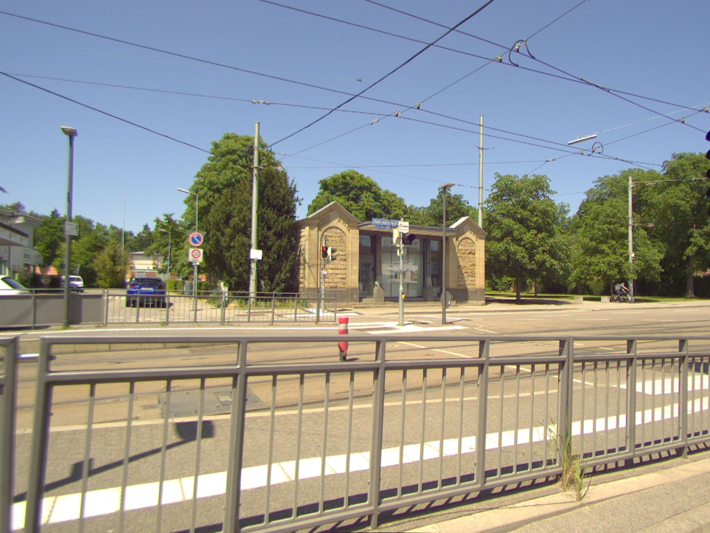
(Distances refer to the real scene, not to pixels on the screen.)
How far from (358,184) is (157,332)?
36024 millimetres

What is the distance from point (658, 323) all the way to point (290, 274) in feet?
57.3

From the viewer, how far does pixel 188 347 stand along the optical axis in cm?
956

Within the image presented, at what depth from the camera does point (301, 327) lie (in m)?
12.1

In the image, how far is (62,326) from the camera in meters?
10.9

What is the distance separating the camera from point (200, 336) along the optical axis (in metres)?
10.0

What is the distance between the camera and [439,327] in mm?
12948

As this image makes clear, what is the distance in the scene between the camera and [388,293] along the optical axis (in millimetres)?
25211

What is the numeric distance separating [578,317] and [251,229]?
15.4 m

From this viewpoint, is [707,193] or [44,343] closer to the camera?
[707,193]

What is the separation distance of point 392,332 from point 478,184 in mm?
20102

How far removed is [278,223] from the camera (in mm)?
22999

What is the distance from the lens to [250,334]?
34.7ft

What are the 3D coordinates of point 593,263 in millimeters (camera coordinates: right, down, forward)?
(19859, -259, 35105)

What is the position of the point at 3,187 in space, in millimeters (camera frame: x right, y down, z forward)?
(-21634, -4663, 28610)

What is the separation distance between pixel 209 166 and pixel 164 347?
1237 inches

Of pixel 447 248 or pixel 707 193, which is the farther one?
pixel 447 248

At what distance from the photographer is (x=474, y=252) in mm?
27584

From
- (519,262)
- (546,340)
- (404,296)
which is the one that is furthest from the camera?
(519,262)

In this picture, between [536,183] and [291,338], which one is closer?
[291,338]

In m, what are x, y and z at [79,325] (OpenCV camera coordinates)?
(-6.61, 1.36, 10.99)

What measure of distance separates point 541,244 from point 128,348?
26617 millimetres

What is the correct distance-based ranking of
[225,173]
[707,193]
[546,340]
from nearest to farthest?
[707,193]
[546,340]
[225,173]
